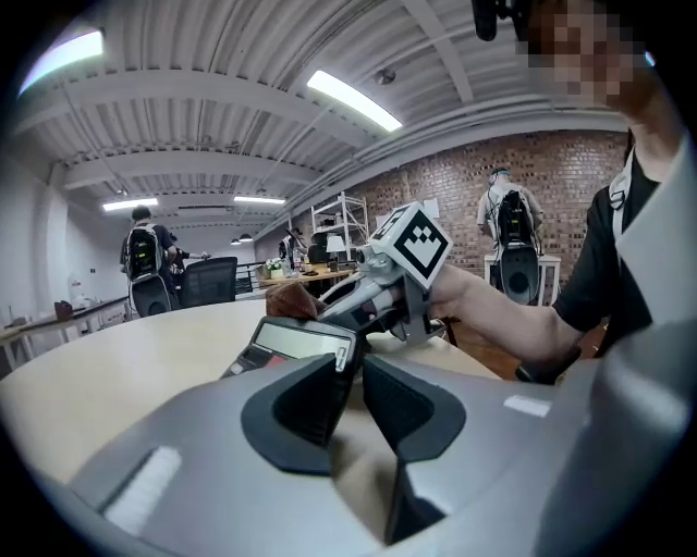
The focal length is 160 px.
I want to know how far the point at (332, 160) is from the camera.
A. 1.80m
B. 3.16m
B
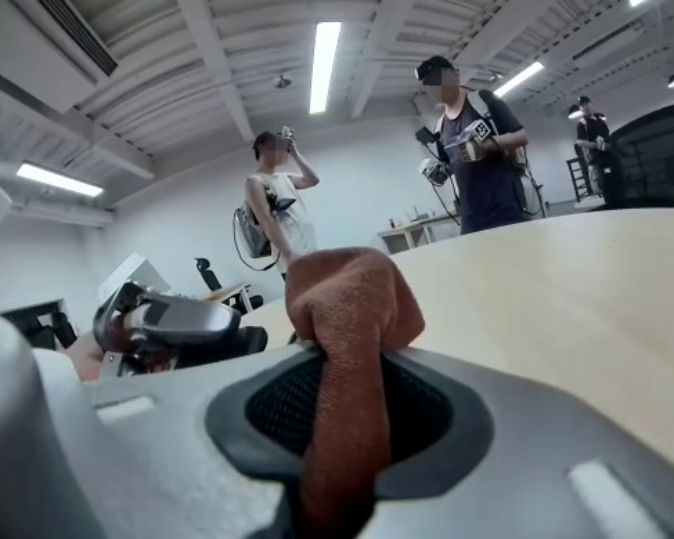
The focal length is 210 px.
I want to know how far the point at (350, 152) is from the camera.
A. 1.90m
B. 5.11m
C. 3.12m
C
